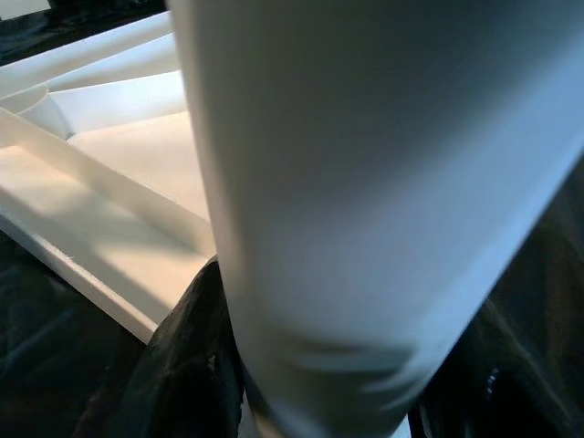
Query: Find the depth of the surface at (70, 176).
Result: Roughly 0.224 m from the viewpoint.
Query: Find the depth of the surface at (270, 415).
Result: Roughly 0.068 m from the viewpoint.
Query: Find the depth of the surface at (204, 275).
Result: Roughly 0.072 m from the viewpoint.
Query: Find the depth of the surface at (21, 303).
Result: Roughly 0.157 m from the viewpoint.
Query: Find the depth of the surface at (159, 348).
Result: Roughly 0.063 m from the viewpoint.
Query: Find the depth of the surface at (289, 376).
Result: Roughly 0.061 m from the viewpoint.
